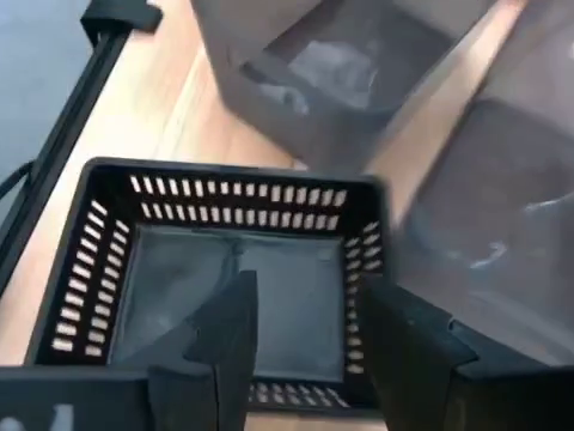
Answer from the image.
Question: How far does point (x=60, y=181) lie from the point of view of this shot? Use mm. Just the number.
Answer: 241

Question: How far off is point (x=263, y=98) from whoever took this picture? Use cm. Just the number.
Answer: 23.7

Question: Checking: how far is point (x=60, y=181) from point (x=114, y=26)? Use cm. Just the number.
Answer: 13.5

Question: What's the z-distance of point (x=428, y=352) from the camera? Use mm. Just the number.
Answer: 67

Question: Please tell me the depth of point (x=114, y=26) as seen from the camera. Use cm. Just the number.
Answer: 29.3

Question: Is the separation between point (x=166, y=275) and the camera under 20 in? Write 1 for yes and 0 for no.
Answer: 1

